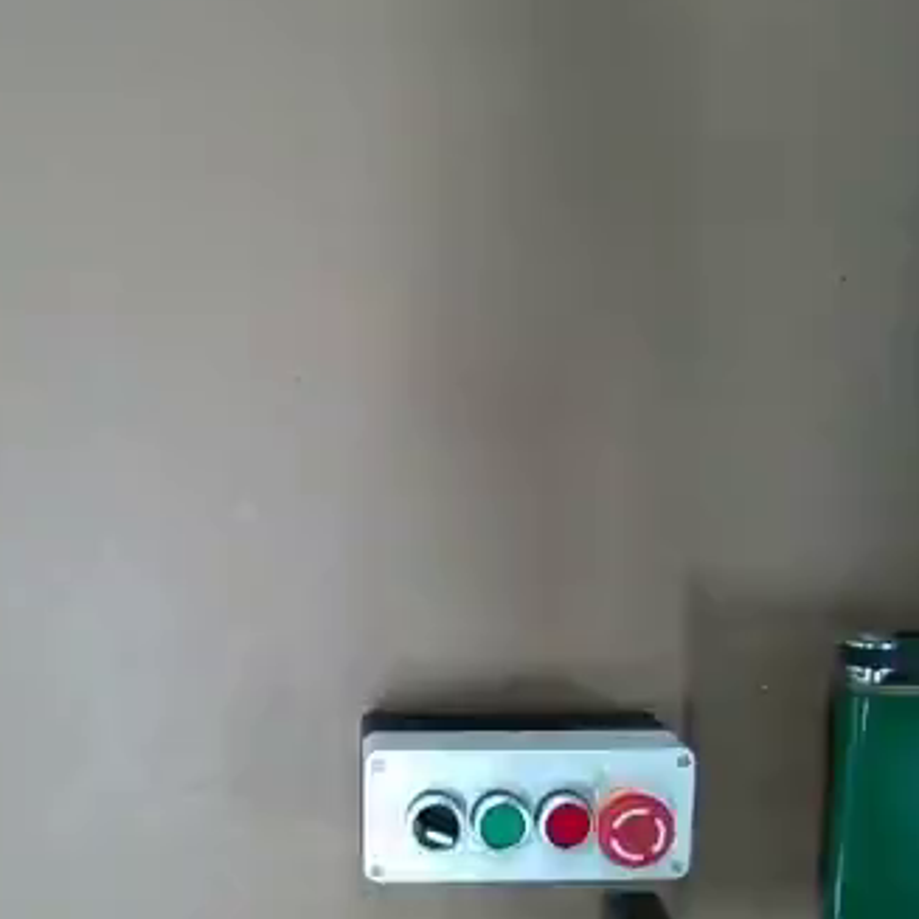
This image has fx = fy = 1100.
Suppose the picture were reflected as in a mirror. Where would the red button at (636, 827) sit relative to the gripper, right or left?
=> Left
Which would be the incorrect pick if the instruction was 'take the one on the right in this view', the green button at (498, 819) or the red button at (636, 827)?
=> The green button
